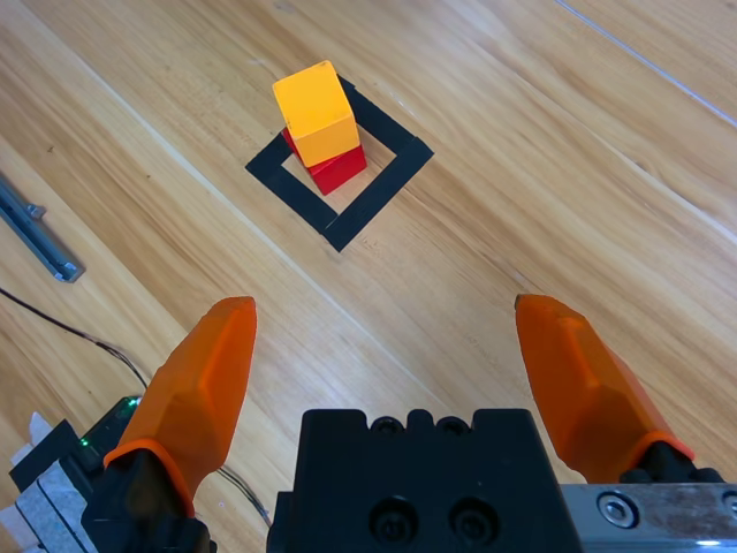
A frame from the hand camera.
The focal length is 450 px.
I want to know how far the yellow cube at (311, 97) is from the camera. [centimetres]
26.5
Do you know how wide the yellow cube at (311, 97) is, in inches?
1.5
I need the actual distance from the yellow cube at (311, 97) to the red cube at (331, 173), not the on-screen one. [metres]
0.060
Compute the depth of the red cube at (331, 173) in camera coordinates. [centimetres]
31.4
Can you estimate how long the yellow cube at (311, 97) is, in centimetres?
5.4
